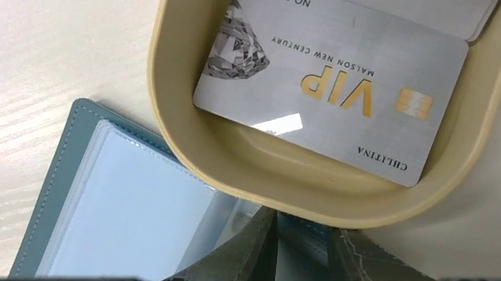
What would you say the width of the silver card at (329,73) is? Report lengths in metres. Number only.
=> 0.053
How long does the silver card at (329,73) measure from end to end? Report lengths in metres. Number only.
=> 0.086
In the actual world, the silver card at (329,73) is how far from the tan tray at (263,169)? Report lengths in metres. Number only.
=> 0.043
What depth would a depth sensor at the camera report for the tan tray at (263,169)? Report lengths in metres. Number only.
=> 0.144
